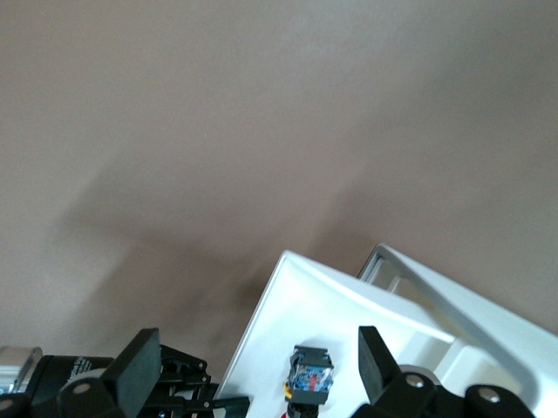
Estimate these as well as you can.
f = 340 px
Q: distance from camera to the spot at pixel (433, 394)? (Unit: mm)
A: 99
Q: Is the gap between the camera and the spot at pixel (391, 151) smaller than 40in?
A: yes
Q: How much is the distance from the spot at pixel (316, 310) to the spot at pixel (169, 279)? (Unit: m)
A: 0.236
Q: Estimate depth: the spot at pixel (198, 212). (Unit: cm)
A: 44.4
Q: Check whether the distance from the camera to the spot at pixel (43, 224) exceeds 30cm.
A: yes
